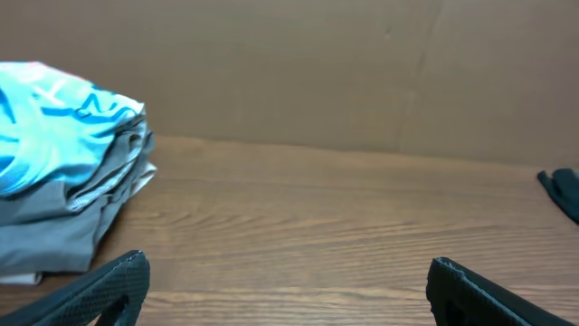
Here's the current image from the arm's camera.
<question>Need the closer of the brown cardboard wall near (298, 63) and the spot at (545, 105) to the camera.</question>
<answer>the brown cardboard wall near (298, 63)</answer>
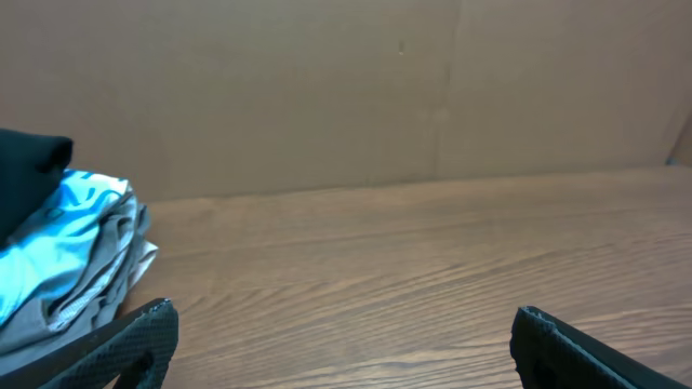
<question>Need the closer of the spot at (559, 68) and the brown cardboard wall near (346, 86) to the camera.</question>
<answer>the brown cardboard wall near (346, 86)</answer>
